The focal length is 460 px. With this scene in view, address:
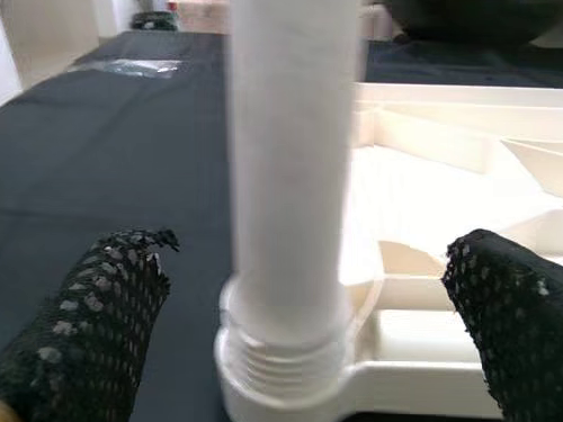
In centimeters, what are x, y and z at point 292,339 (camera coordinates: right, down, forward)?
(0.3, 4.4, 15.7)

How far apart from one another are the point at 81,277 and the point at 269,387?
0.111 m

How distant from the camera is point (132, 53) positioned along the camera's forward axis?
2.082 ft

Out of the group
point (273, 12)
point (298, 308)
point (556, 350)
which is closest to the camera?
point (556, 350)

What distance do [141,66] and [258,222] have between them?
0.512 metres

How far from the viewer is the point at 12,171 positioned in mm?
357

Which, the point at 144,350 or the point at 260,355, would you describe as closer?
the point at 144,350

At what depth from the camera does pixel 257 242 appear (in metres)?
0.143

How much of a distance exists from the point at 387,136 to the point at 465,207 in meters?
0.091

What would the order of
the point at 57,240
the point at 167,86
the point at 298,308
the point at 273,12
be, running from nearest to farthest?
the point at 273,12 → the point at 298,308 → the point at 57,240 → the point at 167,86

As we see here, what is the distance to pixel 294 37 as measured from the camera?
11.0cm

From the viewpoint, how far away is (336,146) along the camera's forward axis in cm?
12.8

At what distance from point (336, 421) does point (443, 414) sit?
4.5 cm

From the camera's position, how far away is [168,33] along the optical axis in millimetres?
732

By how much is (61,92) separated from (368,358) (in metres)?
0.458

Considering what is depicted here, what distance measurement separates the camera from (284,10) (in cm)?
10.7

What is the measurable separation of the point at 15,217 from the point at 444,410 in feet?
0.938

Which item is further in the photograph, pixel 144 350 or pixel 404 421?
pixel 404 421

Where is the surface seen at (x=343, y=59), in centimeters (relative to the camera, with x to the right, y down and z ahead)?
(1.6, -3.9, 11.7)

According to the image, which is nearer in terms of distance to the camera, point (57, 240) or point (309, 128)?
point (309, 128)

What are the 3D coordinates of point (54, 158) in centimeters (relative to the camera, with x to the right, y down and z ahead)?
(-19.1, -4.5, 37.6)

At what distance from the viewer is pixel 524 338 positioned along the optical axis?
0.076 m

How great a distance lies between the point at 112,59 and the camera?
608 mm
